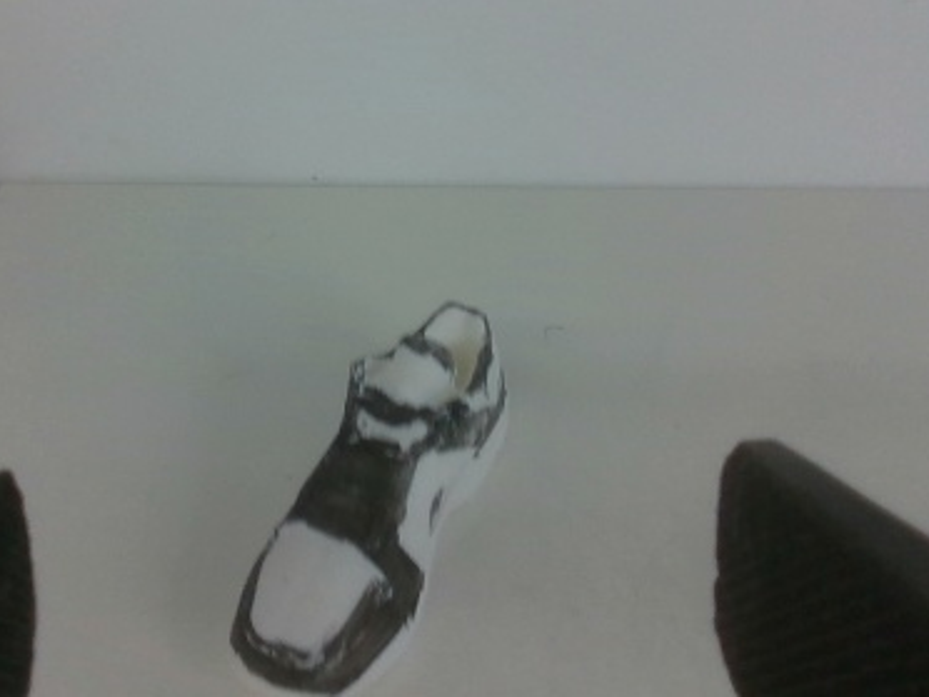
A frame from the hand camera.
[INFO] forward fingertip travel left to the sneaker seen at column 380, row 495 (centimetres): 21.7
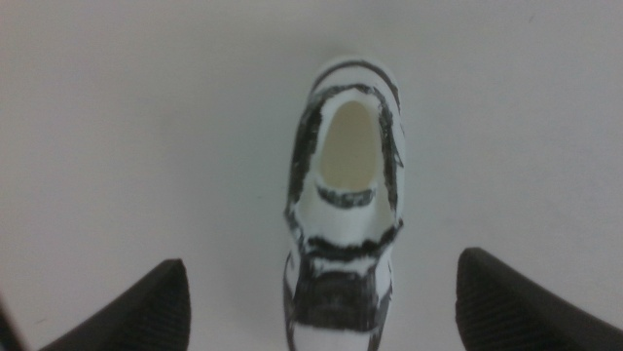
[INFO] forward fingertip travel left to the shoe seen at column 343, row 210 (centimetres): 6.1
